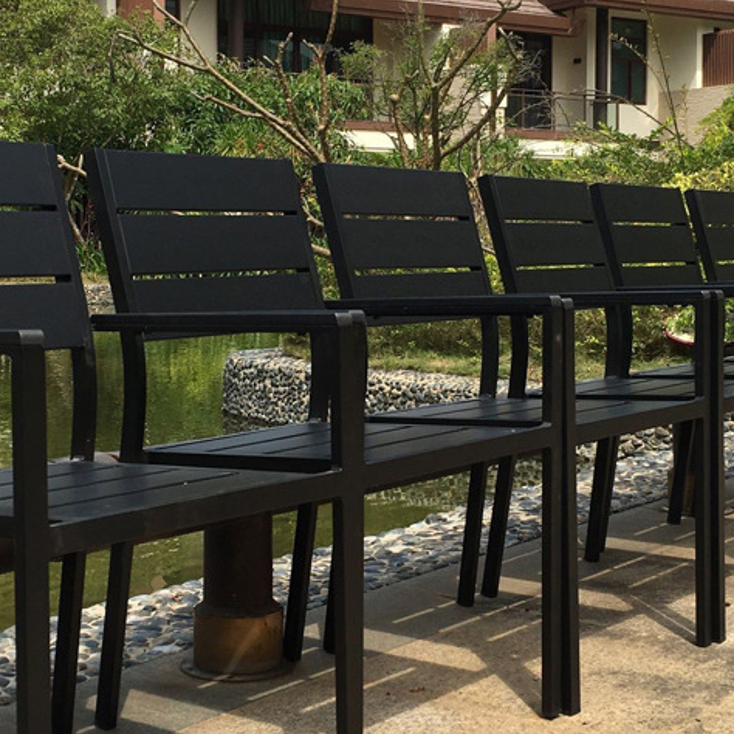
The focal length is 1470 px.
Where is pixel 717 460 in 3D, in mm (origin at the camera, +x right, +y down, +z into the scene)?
(801, 214, 3381)

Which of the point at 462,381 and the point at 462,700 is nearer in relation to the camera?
the point at 462,700

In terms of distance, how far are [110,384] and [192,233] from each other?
308 inches

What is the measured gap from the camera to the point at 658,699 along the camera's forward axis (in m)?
2.93

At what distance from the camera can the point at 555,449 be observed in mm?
2866

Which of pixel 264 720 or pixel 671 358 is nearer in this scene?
pixel 264 720

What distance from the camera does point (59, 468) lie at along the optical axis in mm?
2575

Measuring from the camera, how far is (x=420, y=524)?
5201 mm

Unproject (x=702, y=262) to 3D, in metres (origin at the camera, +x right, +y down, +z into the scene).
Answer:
(1.21, -0.38, 5.34)

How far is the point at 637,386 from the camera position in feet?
12.7

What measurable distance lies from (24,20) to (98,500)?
19.3m

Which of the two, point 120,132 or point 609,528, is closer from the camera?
point 609,528

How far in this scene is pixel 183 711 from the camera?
2.85 meters

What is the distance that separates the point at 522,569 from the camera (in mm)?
4147

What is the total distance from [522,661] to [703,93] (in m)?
28.3

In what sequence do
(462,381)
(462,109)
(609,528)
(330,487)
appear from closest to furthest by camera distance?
(330,487), (609,528), (462,381), (462,109)

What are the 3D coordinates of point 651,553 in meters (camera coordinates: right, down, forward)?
(0.83, 0.55, 4.33)

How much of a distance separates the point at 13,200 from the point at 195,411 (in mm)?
6609

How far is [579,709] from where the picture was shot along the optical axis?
113 inches

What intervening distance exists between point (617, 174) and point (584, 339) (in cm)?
769

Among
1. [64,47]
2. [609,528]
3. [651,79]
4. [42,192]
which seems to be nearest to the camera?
[42,192]

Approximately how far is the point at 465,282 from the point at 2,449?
4172 mm

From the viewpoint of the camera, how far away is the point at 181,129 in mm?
20844
